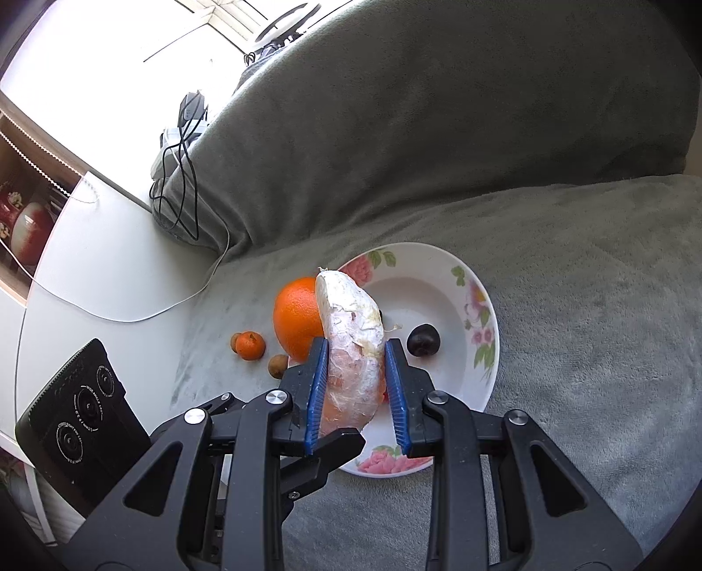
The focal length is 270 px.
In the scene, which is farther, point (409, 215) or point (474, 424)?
point (409, 215)

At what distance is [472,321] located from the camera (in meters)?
0.161

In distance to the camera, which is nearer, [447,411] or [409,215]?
[447,411]

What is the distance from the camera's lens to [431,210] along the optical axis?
0.247 m

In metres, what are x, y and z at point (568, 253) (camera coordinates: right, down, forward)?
(0.157, -0.018, 0.151)

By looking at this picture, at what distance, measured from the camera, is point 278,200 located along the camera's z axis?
33.7cm

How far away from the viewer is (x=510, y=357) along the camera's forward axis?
0.502ft

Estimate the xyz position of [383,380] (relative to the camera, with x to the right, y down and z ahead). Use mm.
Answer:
(14, 46, 116)

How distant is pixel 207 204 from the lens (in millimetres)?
372

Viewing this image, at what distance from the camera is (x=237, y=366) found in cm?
33.6

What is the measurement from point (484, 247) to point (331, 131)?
6.63 inches

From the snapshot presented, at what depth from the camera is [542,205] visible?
178 mm

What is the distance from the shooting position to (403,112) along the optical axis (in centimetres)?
18.7

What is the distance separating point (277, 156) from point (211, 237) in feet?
1.051

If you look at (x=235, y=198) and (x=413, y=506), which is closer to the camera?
(x=413, y=506)

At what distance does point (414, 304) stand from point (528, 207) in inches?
5.03

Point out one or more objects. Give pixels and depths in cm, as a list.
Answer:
- dark plum (423, 339): 17.9 cm

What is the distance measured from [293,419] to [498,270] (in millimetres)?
177
